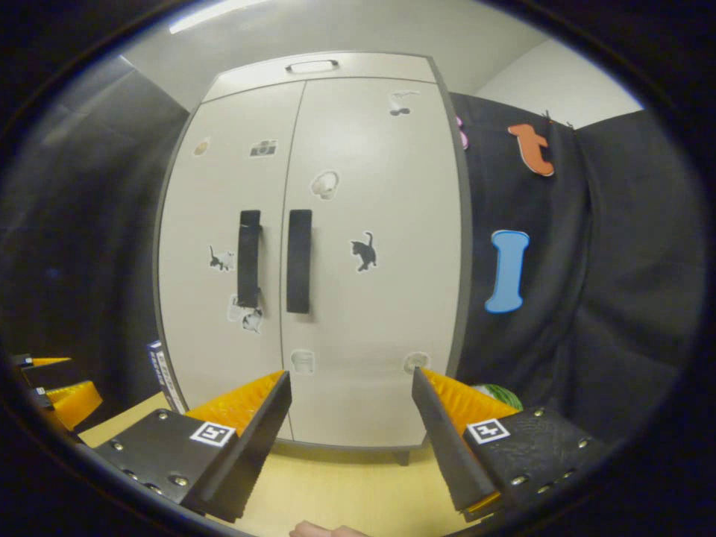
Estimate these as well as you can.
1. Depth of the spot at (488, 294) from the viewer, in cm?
62.6
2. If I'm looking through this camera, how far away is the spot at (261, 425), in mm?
79
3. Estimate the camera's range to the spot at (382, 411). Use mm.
333
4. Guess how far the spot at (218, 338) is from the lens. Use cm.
33.9
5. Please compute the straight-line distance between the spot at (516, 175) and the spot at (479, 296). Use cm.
44.7
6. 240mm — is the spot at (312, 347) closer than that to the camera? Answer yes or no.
no
